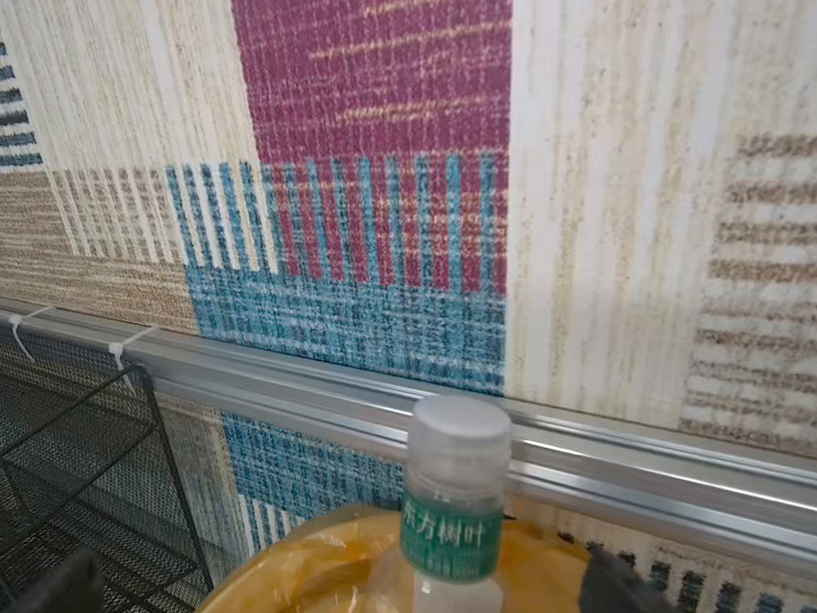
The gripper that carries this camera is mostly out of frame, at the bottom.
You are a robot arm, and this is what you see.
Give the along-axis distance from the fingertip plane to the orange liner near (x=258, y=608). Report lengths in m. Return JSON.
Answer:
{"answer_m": 0.109}
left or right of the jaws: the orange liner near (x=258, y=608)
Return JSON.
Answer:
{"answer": "left"}
